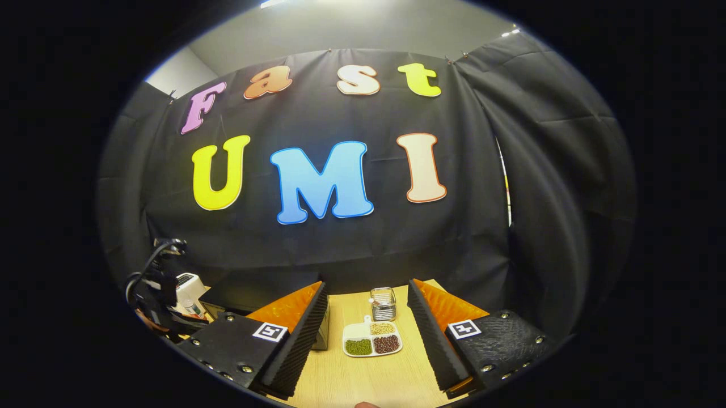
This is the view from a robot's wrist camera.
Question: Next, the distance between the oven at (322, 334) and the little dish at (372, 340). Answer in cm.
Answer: Around 13.9 cm, point to point.

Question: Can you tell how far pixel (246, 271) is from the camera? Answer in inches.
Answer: Pixel (246, 271) sits about 23.0 in away.

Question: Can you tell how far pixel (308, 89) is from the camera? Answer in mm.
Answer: Somewhere near 595 mm.

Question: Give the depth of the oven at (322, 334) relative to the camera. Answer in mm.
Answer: Around 325 mm.

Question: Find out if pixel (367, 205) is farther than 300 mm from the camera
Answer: Yes

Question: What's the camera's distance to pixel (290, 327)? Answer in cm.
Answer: Maybe 7.4 cm.

